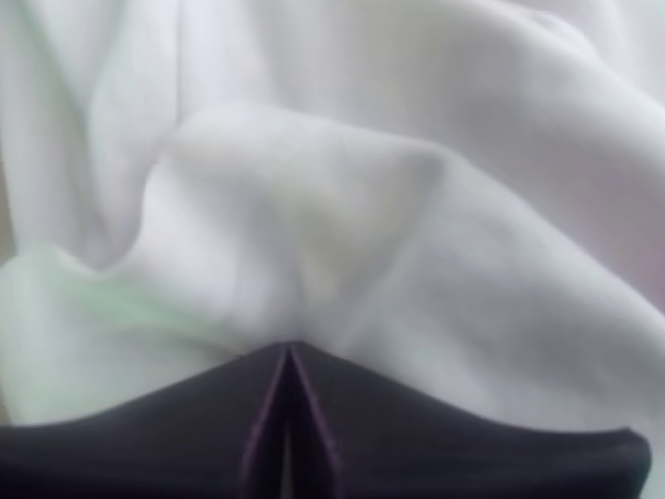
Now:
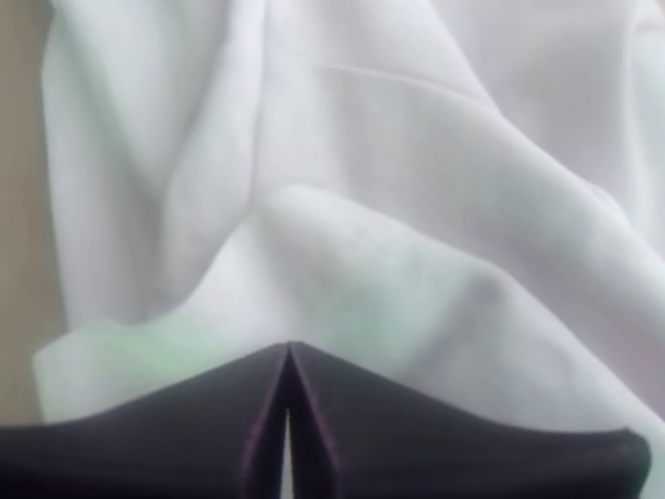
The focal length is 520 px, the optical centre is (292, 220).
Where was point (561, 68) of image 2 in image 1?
out of view
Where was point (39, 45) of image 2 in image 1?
out of view
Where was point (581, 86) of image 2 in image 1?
out of view
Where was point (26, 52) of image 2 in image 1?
out of view
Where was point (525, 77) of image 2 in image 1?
out of view
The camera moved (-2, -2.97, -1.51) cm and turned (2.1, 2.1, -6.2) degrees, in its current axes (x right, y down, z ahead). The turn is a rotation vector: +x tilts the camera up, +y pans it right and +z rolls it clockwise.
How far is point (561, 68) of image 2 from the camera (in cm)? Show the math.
Match in image 1: out of view, so can't triangulate
Estimated depth ≈ 14.4 cm
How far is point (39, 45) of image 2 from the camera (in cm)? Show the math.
Match in image 1: out of view, so can't triangulate
Estimated depth ≈ 21.1 cm
